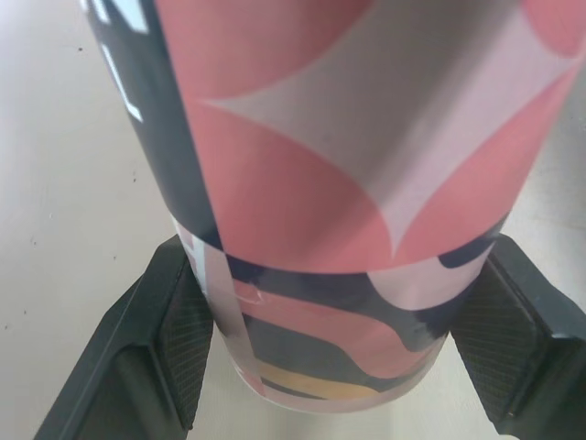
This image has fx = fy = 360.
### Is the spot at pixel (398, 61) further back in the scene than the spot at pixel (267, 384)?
no

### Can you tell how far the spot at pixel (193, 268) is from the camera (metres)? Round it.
About 0.06 metres from the camera.

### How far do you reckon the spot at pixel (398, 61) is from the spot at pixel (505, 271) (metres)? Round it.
Best guess: 0.05 metres.

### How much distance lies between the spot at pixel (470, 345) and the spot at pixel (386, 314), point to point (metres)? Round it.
Approximately 0.03 metres.

